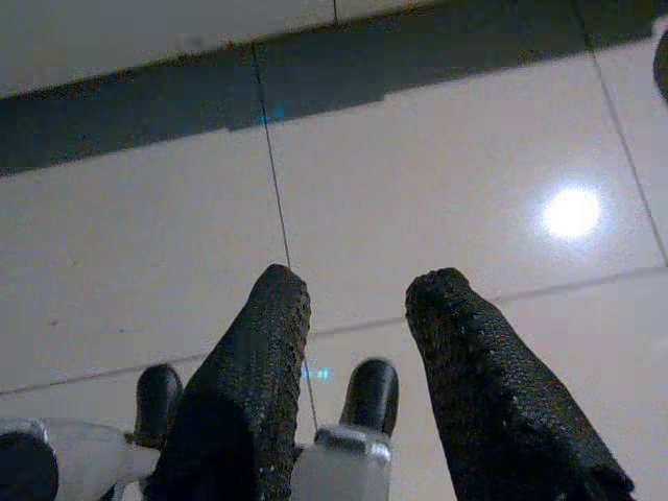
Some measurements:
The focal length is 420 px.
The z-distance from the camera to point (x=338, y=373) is 63.5 cm.
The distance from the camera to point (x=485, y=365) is 6.6 cm.
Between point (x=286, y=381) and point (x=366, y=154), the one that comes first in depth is point (x=286, y=381).
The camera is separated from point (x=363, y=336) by 64.2 cm.
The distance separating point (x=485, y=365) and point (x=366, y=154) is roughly 65.8 cm.
